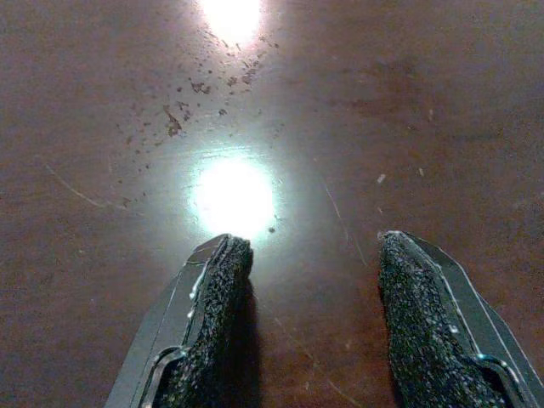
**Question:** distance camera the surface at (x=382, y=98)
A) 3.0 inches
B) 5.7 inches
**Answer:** B)

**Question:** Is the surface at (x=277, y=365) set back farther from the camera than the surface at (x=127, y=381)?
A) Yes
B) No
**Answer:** A)

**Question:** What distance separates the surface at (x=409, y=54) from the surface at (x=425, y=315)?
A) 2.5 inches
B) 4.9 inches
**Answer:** B)

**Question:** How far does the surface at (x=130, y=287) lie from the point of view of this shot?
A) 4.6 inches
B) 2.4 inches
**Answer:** A)

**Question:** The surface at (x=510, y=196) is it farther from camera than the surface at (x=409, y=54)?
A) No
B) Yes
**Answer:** A)

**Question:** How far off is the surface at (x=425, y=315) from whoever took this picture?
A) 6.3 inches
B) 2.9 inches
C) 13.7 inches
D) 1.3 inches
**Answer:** B)

